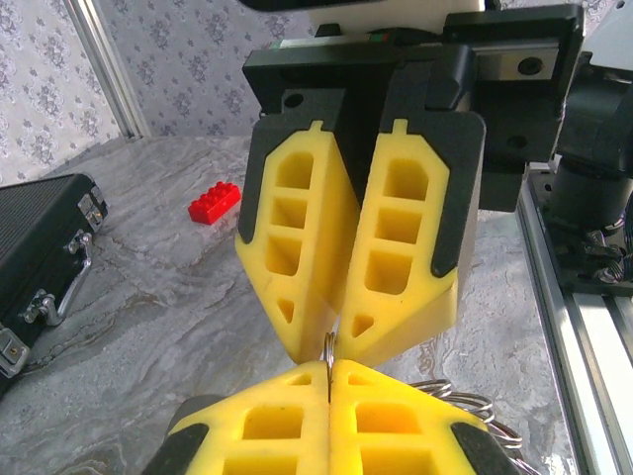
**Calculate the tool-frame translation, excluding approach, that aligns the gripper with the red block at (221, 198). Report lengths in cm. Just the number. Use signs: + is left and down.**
(12.9, 9.0)

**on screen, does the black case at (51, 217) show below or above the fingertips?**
above

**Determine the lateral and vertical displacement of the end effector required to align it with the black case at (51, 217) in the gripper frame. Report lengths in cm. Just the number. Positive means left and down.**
(27.9, 7.8)

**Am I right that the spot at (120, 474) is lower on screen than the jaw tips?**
yes

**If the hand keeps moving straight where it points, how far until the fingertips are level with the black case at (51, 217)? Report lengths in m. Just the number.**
0.291

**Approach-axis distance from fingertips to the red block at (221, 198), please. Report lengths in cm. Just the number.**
38.1

